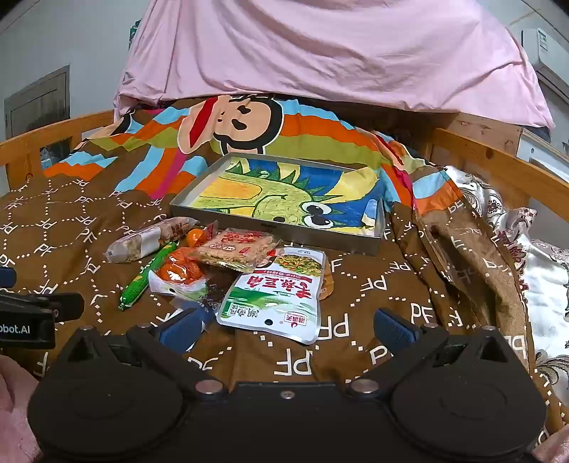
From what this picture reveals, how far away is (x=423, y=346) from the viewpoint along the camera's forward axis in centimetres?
7.1

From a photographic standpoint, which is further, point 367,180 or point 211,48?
point 211,48

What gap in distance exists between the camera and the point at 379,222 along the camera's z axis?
0.42 metres

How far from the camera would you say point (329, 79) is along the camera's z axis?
0.69 meters

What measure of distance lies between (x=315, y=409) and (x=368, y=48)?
0.85m

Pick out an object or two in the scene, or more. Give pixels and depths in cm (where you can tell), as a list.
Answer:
- green sausage stick [145,281]: 28.1 cm
- wooden bed rail [498,164]: 40.9 cm
- green-white pouch [277,299]: 26.2 cm
- clear cake packet [149,240]
- red-printed cracker pack [236,245]: 32.8 cm
- shallow grey tray [284,192]: 53.3 cm

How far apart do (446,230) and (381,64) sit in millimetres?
567

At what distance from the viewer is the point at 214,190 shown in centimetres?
52.8

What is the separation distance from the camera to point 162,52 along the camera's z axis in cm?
74.4

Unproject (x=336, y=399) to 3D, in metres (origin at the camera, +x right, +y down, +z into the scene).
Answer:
(0.011, 0.034, 0.052)

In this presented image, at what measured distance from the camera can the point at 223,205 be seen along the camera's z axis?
48.6 cm

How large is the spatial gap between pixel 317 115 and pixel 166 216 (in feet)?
1.69

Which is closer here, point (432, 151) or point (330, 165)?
point (330, 165)

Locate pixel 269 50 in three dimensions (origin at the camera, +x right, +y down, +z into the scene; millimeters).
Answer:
(-60, -648, 710)

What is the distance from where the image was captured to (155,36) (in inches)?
27.83

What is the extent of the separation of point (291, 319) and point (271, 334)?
0.082ft

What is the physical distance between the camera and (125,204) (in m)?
0.40

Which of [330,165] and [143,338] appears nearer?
[143,338]
